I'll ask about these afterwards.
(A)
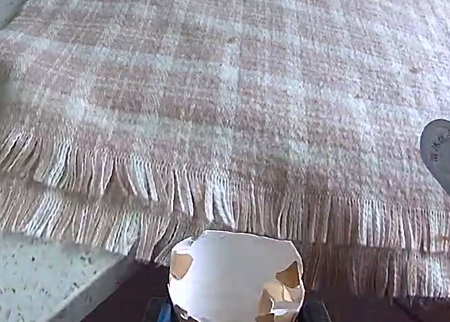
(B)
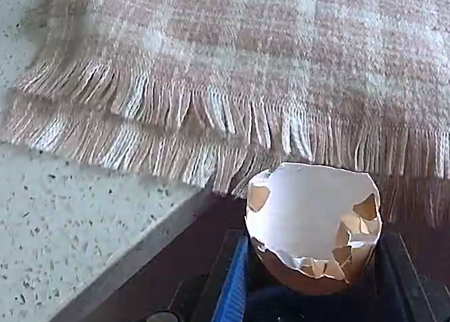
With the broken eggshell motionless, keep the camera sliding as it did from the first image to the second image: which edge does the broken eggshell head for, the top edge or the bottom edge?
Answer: the top edge
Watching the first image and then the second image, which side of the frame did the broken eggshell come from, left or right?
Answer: left
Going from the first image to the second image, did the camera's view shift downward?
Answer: yes
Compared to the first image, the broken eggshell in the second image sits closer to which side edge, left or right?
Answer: right
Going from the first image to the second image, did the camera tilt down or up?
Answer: down
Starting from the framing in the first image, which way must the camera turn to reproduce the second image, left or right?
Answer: left
